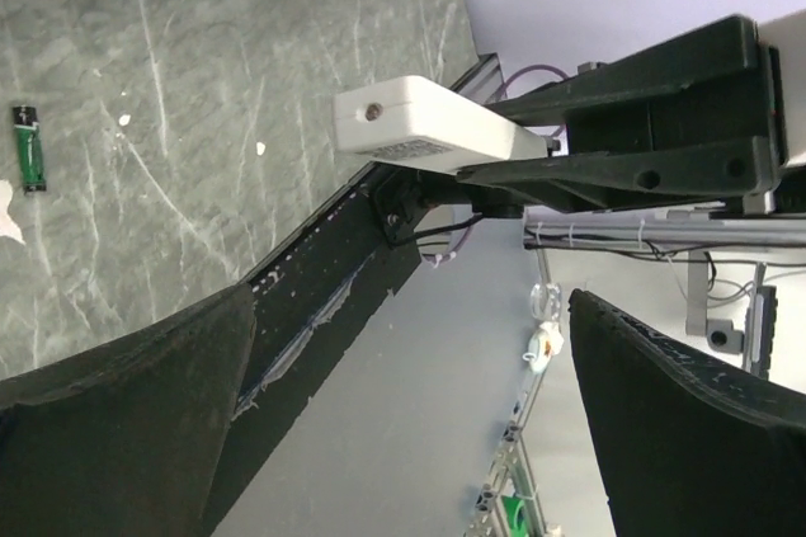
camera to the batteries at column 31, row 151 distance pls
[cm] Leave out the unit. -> 27.3
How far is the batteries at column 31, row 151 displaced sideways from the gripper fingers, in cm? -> 19.7 to the left
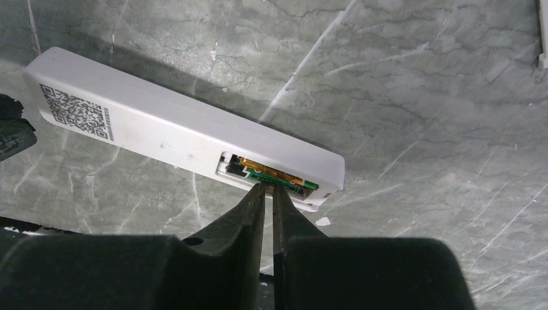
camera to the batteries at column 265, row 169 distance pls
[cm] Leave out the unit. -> 14.3
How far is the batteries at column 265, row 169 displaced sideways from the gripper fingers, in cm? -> 0.1 to the left
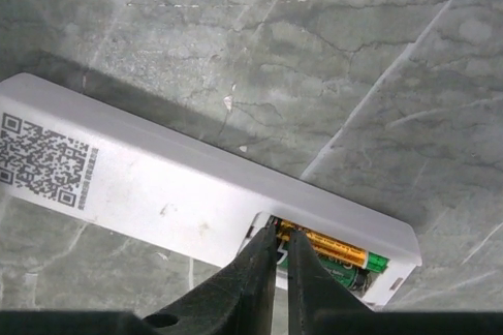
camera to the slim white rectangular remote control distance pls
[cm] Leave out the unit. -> 14.2
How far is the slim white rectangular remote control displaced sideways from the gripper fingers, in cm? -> 3.7 to the left
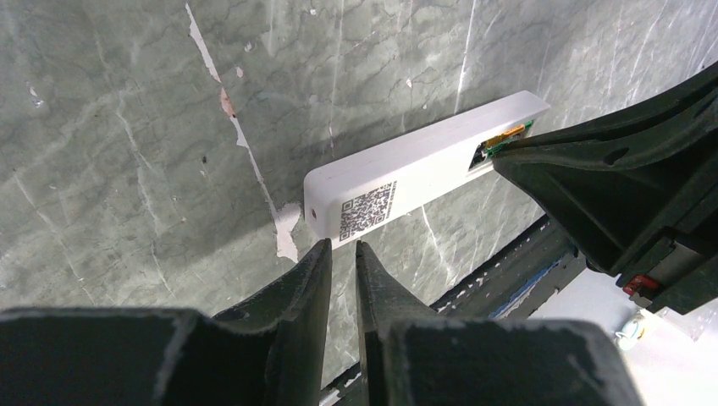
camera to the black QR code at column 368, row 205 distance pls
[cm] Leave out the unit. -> 15.9
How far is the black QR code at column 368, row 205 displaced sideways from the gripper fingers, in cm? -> 1.0 to the right
